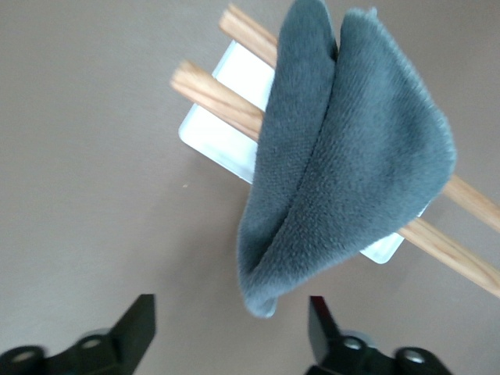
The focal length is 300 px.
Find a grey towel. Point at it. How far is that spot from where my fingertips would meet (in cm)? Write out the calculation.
Where the fingertips would meet: pixel (233, 305), depth: about 16.4 cm
Grey towel: pixel (344, 163), depth: about 12.1 cm
Ahead = object depth - fingertip depth = 12.1 - 16.4 = -4.3 cm
Right of the fingertips: about 4.7 cm
Down from the fingertips: about -7.3 cm
Straight-line distance = sqrt(ahead^2 + right^2 + down^2) = sqrt((-4.3)^2 + 4.7^2 + (-7.3)^2) = 9.7 cm
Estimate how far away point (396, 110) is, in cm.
12.2
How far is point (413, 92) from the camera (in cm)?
12.0
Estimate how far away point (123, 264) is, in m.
0.290
